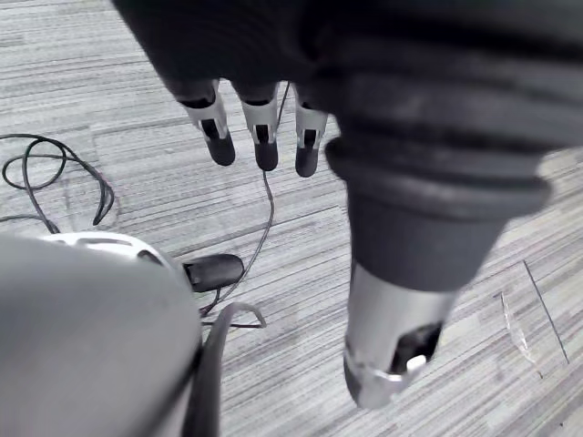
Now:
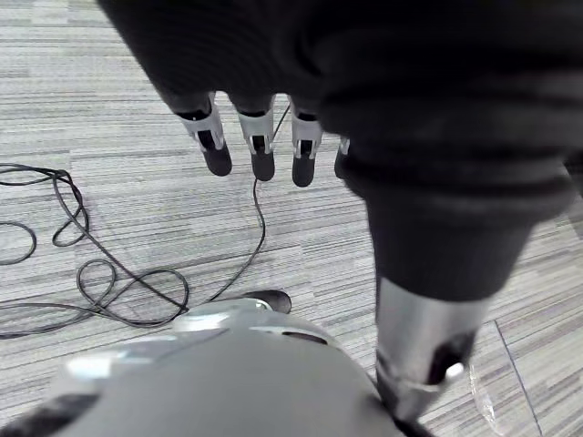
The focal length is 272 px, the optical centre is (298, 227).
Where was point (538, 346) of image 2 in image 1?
[562, 280]
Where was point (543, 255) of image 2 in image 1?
[567, 192]
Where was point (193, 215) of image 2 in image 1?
[230, 184]
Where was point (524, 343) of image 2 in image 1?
[549, 279]
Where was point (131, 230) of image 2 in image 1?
[172, 206]
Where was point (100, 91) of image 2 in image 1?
[106, 54]
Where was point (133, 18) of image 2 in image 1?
on the gripper
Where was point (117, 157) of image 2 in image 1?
[140, 129]
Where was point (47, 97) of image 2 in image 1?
[50, 67]
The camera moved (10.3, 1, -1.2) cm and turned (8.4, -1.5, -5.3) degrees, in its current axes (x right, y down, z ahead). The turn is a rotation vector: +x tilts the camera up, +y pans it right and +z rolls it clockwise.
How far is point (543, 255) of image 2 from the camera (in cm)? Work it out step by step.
Same point in image 1: (567, 192)
Lens distortion: small
Without the rotation = (567, 192) rotated by (-8.4, 1.5, 5.3) degrees = (581, 258)
Disparity in x = 581 - 543 = 38 px
Pixels from centre = 581 - 298 = 283 px
Depth = (focal length * move right - pixels from centre * move ahead) / disparity = (272 * 10.3 - 283 * (-1.2)) / 38 = (2801.6 - (-339.6)) / 38 = 3141.2 / 38 = 82.7 cm
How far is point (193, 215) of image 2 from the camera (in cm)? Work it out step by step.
Same point in image 1: (230, 184)
Lens distortion: small
Without the rotation = (230, 184) rotated by (-8.4, 1.5, 5.3) degrees = (241, 219)
Disparity in x = 241 - 193 = 48 px
Pixels from centre = 241 - 298 = -57 px
Depth = (focal length * move right - pixels from centre * move ahead) / disparity = (272 * 10.3 - (-57) * (-1.2)) / 48 = (2801.6 - 68.4) / 48 = 2733.2 / 48 = 56.9 cm
